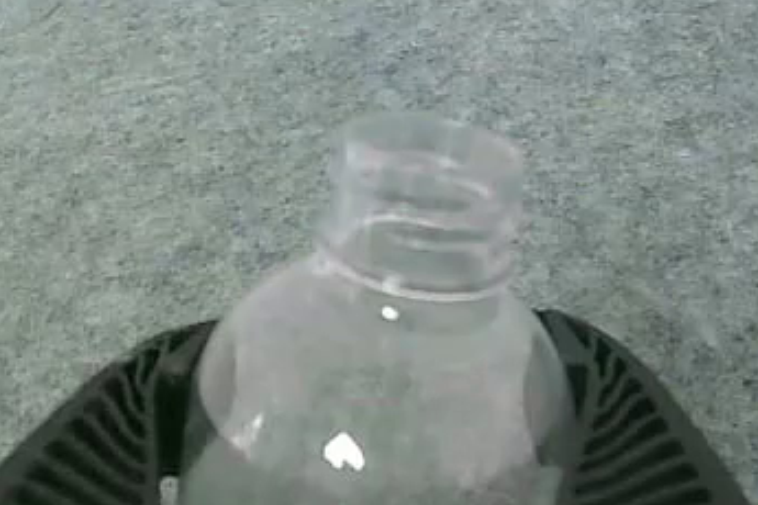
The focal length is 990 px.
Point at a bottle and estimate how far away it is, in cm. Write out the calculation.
Pixel: (381, 411)
Endpoints: (195, 389), (572, 408)
Apparent span = √((572 − 195)² + (408 − 389)²) = 377 px
Real span ≈ 4.3 cm
Distance = focal length × real span / apparent span = 990 × 4.3 / 377 = 11.3 cm
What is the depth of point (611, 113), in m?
0.260
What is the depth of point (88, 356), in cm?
24.8
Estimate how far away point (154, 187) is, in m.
0.280
